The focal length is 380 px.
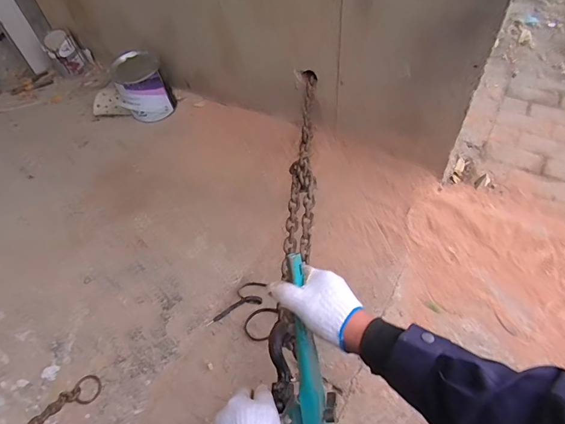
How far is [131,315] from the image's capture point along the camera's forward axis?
0.818 m

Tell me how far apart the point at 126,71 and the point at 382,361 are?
1085 mm

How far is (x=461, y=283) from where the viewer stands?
852mm

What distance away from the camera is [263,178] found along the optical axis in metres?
1.034

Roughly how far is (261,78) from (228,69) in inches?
4.31

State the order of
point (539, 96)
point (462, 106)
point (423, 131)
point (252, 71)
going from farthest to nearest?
point (539, 96) → point (252, 71) → point (423, 131) → point (462, 106)

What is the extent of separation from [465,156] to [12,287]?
1.399m

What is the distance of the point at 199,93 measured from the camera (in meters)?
1.253

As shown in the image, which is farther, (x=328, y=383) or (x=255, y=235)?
(x=255, y=235)

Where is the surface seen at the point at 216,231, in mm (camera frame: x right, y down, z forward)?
(-162, 50, 939)

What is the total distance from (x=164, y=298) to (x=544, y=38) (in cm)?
202.7

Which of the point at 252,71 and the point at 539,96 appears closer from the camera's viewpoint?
the point at 252,71

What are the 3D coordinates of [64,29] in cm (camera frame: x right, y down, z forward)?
(-76.1, -63.7, 133.7)

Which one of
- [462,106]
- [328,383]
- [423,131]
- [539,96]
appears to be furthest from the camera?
[539,96]

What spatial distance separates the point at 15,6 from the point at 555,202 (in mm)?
1840

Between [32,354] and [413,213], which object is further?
[413,213]

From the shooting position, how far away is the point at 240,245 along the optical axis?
918mm

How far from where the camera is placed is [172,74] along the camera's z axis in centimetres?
122.8

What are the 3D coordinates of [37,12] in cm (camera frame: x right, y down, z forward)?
(-84.6, -69.0, 132.2)

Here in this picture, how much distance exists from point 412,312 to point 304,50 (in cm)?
65.1

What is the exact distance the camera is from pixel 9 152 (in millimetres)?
1150

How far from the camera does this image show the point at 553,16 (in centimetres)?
185.5

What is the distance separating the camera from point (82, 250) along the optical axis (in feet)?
3.044
